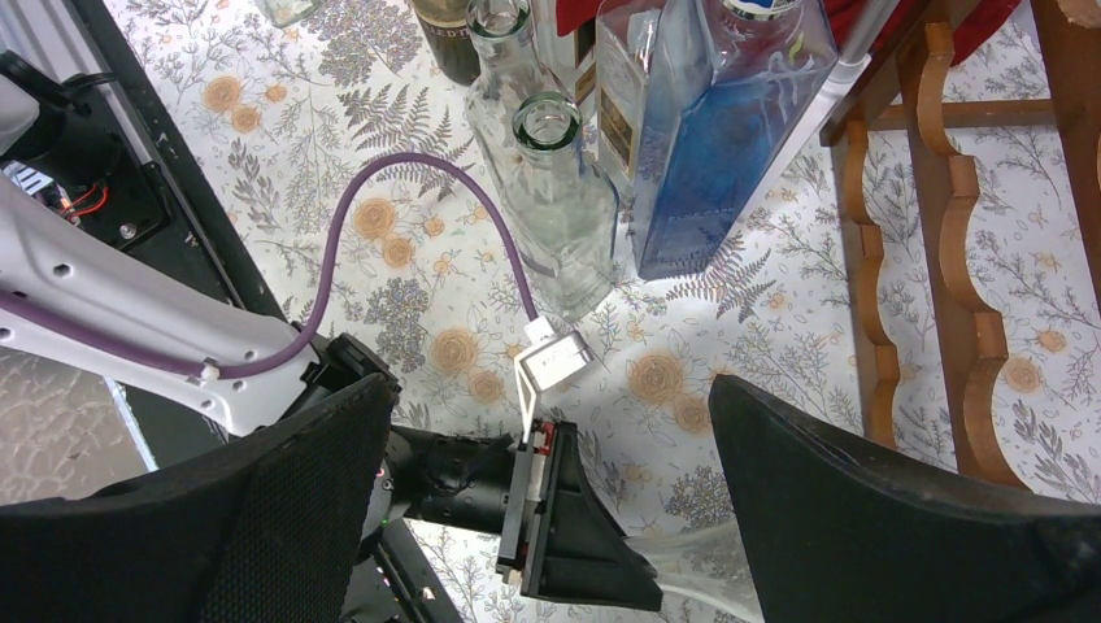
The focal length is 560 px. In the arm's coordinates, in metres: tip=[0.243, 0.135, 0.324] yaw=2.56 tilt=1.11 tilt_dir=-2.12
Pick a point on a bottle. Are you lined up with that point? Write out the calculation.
Bottle: pixel (739, 59)
Spot straight below the gripper: (584, 431)
Error right in the picture ≈ 0.070 m
Error up in the picture ≈ 0.131 m
Picture right, in the arm's axes = (cos(yaw), sin(yaw)) = (cos(2.56), sin(2.56)) = (-0.836, 0.549)
Picture up, in the arm's axes = (-sin(yaw), cos(yaw)) = (-0.549, -0.836)
Move = error right · picture right + error up · picture up = 0.070 · (-0.836, 0.549) + 0.131 · (-0.549, -0.836) = (-0.130, -0.071) m
Goal = tip + move = (0.243, 0.135) + (-0.130, -0.071) = (0.113, 0.064) m
Length of the move = √((-0.130)² + (-0.071)²) = 0.148 m
Lined up (within 0.02 m)? 0.148 ≥ 0.02, so no
